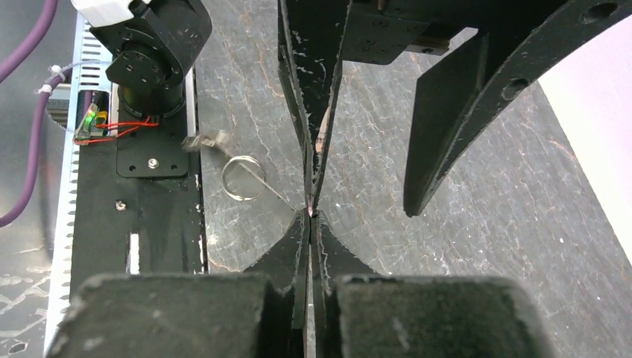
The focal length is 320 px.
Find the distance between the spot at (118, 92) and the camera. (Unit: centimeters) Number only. 34
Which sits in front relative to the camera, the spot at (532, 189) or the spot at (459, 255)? spot at (459, 255)
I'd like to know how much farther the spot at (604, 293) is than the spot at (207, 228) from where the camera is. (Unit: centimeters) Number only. 17
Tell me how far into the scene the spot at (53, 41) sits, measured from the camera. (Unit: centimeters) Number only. 36
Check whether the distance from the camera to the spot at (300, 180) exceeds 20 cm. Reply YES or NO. YES
